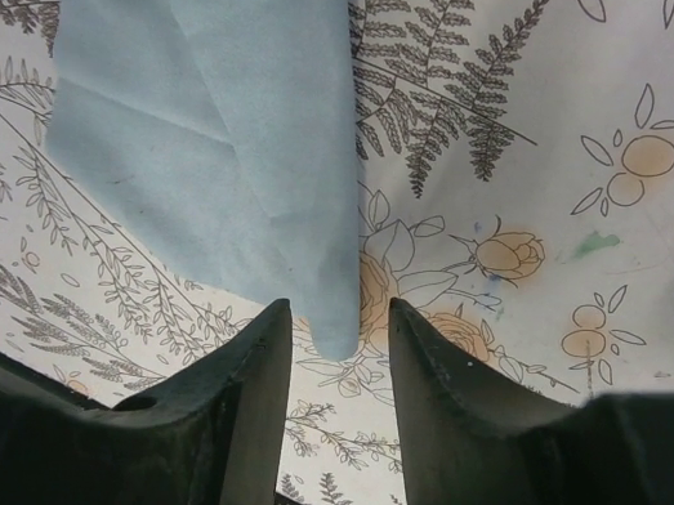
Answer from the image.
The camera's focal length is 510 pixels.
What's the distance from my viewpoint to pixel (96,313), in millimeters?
I'd say 202 millimeters.

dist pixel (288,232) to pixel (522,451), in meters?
Roughly 0.123 meters.

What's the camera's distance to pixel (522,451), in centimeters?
Maybe 4.4 centimeters.

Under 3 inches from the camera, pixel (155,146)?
No

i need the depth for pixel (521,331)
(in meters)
0.160 meters.

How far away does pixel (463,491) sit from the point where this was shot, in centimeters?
Estimated at 6.0 centimeters.

